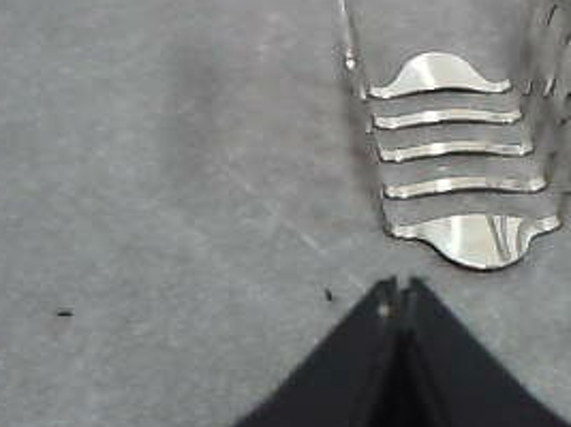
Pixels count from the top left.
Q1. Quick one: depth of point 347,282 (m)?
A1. 0.28 m

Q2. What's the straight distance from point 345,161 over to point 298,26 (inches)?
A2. 4 in

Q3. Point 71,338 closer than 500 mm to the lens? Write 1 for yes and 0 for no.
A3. 1

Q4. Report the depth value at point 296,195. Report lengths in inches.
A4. 12 in

